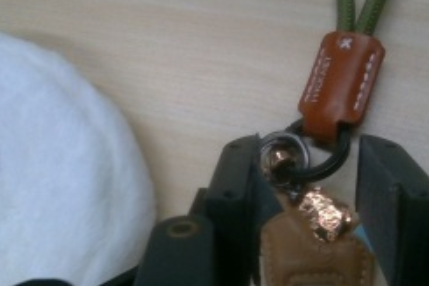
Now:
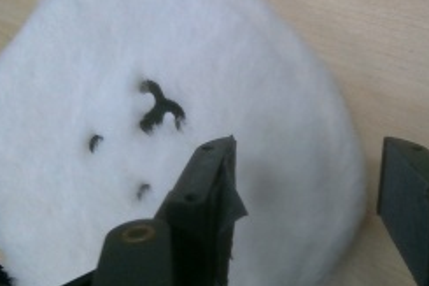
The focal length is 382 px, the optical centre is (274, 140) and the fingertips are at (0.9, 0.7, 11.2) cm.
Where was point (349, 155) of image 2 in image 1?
[130, 177]
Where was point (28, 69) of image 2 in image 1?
out of view
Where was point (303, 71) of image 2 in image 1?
[94, 113]
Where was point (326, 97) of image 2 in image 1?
[112, 132]
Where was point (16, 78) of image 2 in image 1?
out of view
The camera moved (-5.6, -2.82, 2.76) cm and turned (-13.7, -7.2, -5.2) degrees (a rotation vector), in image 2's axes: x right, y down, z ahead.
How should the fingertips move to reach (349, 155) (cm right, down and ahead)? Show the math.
In image 1: (130, 177)
Lens distortion: small
Corrected for the turn = (130, 177) rotated by (13.7, 7.2, 5.2) degrees = (183, 75)
Shift in x = 183 − 349 = -166 px
Pixels from centre = 183 − 274 = -91 px
Depth = (focal length × move right − pixels from centre × move ahead) ÷ shift = (382 × (-5.6) − (-91) × 2.76) ÷ (-166) = (-2139.2 − (-251.16)) ÷ (-166) = -1888.04 ÷ (-166) = 11.4 cm
Right of the camera = (x − centre x) × depth ÷ focal length = (349 − 274) × 11.4 ÷ 382 = 2.2 cm
Down from the camera = (y − centre y) × depth ÷ focal length = (155 − 140) × 11.4 ÷ 382 = 0.4 cm
From the fingertips = (right, down, depth) − fingertips = (2.2, 0.4, 11.4) − (0.9, 0.7, 11.2) = (1.3, -0.3, 0.2) cm
Would the fingertips close on that exact spot? yes
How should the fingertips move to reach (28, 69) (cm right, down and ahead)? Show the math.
In image 1: out of view, so can't triangulate
Estimated depth ≈ 15.9 cm
Right of the camera = (x − centre x) × depth ÷ focal length = (28 − 274) × 15.9 ÷ 382 = -10.2 cm
Down from the camera = (y − centre y) × depth ÷ focal length = (69 − 140) × 15.9 ÷ 382 = -3.0 cm
From the fingertips = (right, down, depth) − fingertips = (-10.2, -3.0, 15.9) − (0.9, 0.7, 11.2) = (-11.1, -3.7, 4.7) cm
Would the fingertips close on that exact spot? no
